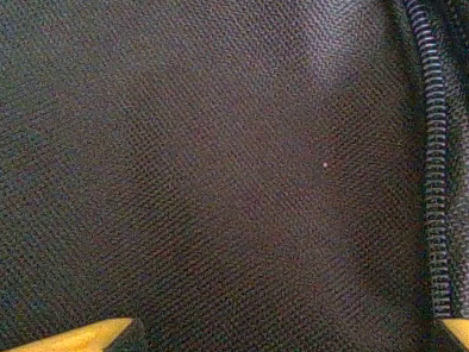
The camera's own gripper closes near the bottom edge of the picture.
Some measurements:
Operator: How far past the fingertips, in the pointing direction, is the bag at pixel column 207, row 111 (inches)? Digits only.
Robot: 1.0
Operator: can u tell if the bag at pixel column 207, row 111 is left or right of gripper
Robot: left
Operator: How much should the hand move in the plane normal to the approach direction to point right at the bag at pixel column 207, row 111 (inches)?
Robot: left by 0.7, then up by 1.5
